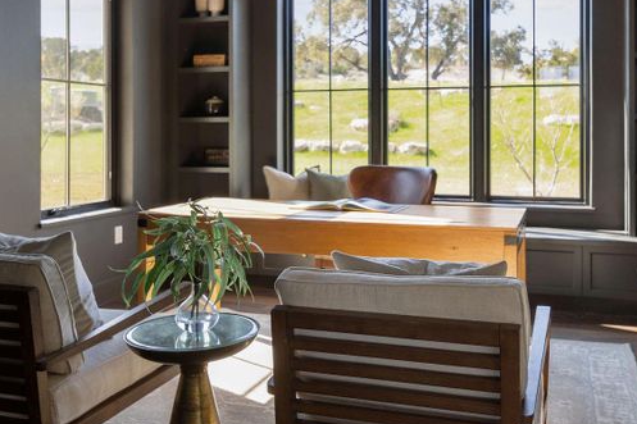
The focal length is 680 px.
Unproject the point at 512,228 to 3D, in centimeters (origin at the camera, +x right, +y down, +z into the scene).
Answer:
(82, 7, 285)

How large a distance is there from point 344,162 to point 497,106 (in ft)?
3.90

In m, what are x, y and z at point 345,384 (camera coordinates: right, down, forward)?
(0.06, 0.40, 1.64)

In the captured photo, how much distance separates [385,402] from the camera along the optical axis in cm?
161

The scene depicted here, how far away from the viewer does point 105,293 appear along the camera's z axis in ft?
14.7

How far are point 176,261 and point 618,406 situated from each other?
1.94 metres

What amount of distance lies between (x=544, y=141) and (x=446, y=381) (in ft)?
11.1

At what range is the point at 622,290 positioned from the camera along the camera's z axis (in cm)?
402

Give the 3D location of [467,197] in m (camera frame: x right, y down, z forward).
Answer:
(1.05, -0.10, 4.74)

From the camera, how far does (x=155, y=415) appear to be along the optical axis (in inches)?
110

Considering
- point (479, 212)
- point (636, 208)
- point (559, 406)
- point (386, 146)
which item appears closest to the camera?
point (559, 406)

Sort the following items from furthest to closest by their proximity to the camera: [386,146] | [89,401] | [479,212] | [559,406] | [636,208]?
[386,146] → [636,208] → [479,212] → [559,406] → [89,401]

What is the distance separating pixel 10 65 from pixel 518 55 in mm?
3147

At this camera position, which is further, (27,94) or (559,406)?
(27,94)

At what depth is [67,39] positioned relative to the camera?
416 centimetres

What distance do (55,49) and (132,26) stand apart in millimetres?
668

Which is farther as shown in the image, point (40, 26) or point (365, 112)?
point (365, 112)

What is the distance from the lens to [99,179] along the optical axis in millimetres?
4561

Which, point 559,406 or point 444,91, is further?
point 444,91

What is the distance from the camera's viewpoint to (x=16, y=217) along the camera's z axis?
3.75m

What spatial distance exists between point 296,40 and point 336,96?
548 mm

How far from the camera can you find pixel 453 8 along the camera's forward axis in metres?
4.64

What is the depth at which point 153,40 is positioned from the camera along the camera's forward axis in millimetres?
4823
